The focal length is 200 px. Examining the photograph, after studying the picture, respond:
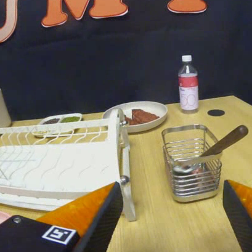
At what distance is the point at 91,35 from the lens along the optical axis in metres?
0.683

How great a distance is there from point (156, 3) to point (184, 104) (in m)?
0.446

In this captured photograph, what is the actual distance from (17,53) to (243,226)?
36.77 inches

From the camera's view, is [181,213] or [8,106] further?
[8,106]

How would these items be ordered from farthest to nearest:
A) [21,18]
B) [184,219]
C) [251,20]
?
[21,18] → [251,20] → [184,219]

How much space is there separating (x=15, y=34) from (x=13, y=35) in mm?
11

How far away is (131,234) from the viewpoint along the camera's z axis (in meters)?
0.221

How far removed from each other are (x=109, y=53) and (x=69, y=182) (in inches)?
21.98

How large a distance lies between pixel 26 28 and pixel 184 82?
27.00 inches

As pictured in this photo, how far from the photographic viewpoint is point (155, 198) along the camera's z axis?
286mm

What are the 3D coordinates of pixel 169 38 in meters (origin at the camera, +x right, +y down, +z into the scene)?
(0.149, -0.369, 0.666)

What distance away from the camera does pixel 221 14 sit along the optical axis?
1.963 feet

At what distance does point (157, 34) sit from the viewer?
2.176 ft

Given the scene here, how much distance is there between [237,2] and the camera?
563mm

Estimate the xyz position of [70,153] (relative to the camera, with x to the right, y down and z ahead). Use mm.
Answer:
(-128, 72, 447)

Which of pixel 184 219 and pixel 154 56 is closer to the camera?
pixel 184 219

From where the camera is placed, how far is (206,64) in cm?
70.0

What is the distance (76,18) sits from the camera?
653 millimetres

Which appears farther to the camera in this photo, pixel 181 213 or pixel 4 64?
pixel 4 64

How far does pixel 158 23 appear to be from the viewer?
2.111ft

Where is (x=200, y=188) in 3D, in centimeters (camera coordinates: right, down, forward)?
(9.8, 10.3, 25.7)

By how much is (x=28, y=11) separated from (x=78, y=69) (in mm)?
388

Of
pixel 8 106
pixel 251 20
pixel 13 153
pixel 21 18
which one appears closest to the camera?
pixel 13 153
